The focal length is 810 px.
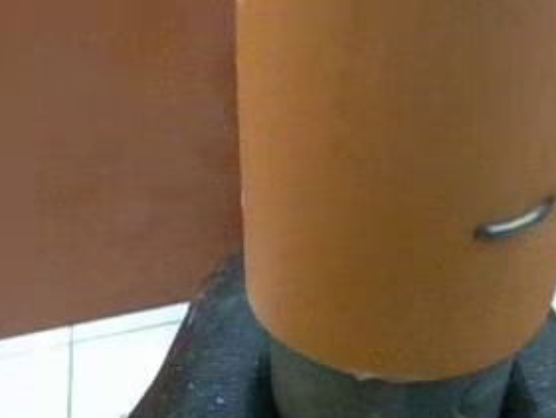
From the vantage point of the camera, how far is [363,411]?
6.1 centimetres

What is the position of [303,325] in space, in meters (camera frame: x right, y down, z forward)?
(0.002, 0.009, 0.060)

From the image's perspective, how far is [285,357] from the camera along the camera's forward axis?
2.51 inches

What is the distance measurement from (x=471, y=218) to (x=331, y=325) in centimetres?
1.3

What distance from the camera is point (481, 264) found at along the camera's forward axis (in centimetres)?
5.6

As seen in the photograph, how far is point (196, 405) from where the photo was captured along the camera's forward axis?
6.5 centimetres

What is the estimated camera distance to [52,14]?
937mm

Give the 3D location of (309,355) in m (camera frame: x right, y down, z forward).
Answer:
(0.002, 0.011, 0.061)

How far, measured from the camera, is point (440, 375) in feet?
0.195

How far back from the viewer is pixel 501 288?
0.057 m

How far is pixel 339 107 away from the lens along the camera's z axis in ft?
0.188

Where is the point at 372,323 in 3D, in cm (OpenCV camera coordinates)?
(0.7, 0.8, 5.7)

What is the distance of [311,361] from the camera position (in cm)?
6.1
